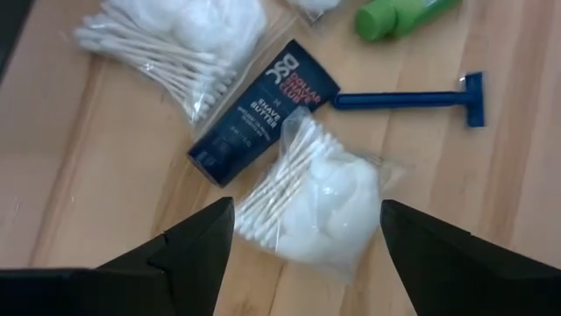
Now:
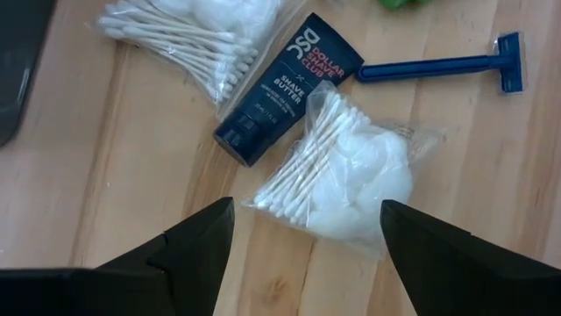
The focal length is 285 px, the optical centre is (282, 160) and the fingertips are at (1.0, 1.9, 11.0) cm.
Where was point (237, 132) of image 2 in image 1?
[211, 153]
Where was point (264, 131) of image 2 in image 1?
[237, 153]
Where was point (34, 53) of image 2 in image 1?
[3, 56]
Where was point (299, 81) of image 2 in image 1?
[276, 105]
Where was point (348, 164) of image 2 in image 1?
[319, 190]
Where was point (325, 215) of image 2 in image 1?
[295, 239]
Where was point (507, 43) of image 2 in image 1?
[473, 81]
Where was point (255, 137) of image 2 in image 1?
[229, 159]
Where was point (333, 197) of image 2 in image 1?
[303, 222]
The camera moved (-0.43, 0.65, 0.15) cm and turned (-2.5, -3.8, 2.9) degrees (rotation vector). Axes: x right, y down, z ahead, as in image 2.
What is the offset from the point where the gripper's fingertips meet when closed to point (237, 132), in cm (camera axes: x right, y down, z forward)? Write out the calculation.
Same point in image 1: (211, 153)
Lens distortion: small
Corrected for the turn = (211, 153) rotated by (2.5, 3.8, -2.9) degrees = (230, 144)
Disparity in y = 144 - 132 = 12 px
Pixels from centre = 144 - 160 = -16 px
Depth = (focal length * move down - pixels from centre * move ahead) / disparity = (285 * 0.65 - (-16) * 0.15) / 12 = (185.25 - (-2.4)) / 12 = 187.65 / 12 = 15.6 cm
Right of the camera = (x - centre x) * depth / focal length = (237 - 282) * 15.6 / 285 = -2.5 cm
Down from the camera = (y - centre y) * depth / focal length = (132 - 160) * 15.6 / 285 = -1.5 cm
Offset = (right, down, depth) - fingertips = (-2.5, -1.5, 15.6) - (1.0, 1.9, 11.0) = (-3.5, -3.4, 4.6) cm
If I closed now, would that point be between the fingertips? no
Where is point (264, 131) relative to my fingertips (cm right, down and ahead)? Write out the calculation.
Same point in image 1: (237, 153)
Lens distortion: small, but the shift is too small to rely on once the turn is undone
Estimated depth ~ 15.4 cm
Right of the camera = (x - centre x) * depth / focal length = (264 - 282) * 15.4 / 285 = -1.0 cm
Down from the camera = (y - centre y) * depth / focal length = (131 - 160) * 15.4 / 285 = -1.6 cm
Offset = (right, down, depth) - fingertips = (-1.0, -1.6, 15.4) - (1.0, 1.9, 11.0) = (-2.0, -3.5, 4.4) cm
If I closed now, would that point be between the fingertips? no
